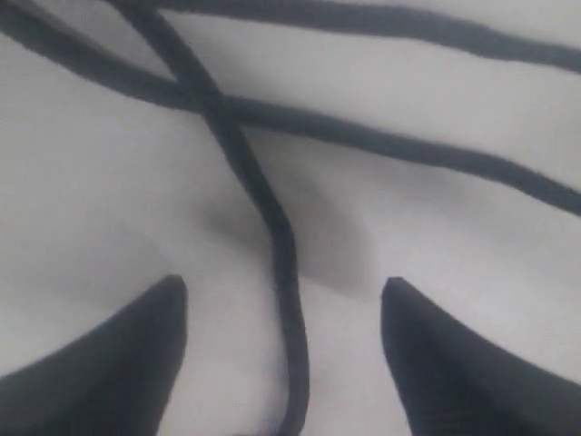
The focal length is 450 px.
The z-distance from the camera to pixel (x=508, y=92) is 129 millimetres.
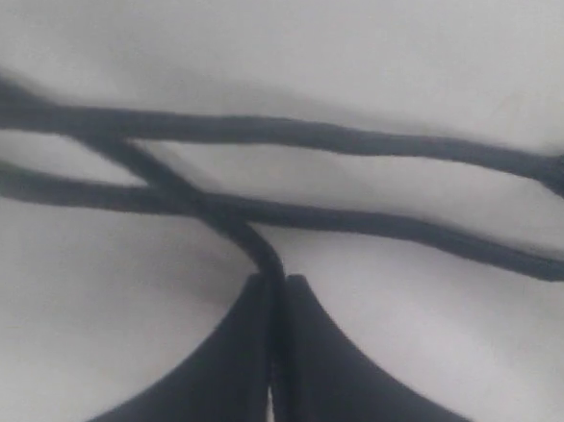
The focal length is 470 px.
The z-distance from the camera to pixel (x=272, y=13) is 124 millimetres.
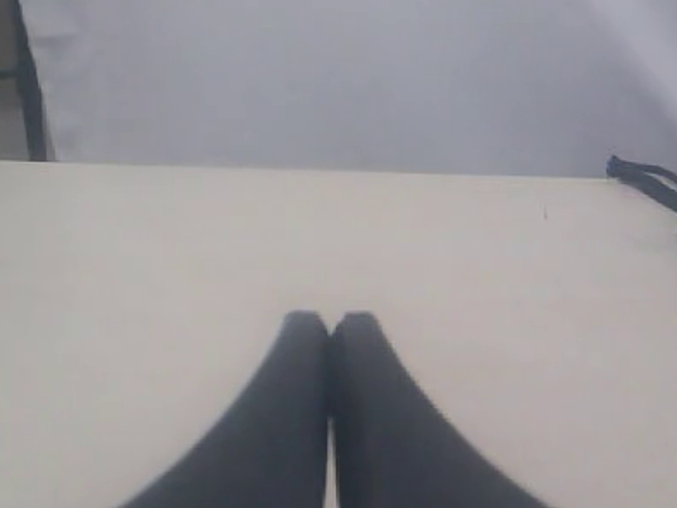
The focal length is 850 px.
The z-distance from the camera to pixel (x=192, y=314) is 506 millimetres.
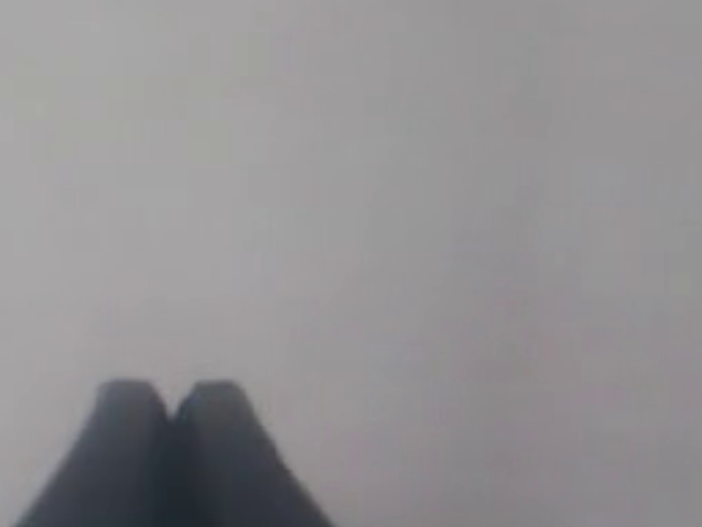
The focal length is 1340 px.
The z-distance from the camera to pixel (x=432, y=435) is 280 millimetres.
